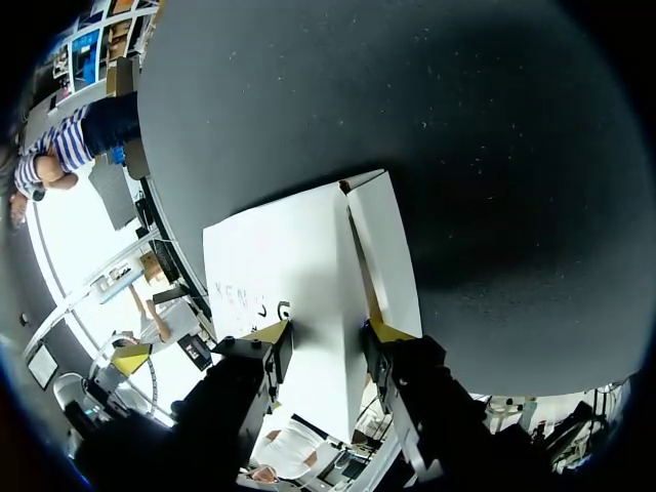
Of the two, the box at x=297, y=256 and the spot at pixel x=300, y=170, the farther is the spot at pixel x=300, y=170.
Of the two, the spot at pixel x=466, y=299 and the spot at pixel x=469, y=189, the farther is the spot at pixel x=466, y=299.
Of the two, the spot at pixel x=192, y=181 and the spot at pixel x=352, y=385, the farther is the spot at pixel x=192, y=181.
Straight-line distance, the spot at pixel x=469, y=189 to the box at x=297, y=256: 4 inches.
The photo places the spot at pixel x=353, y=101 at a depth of 4 inches.
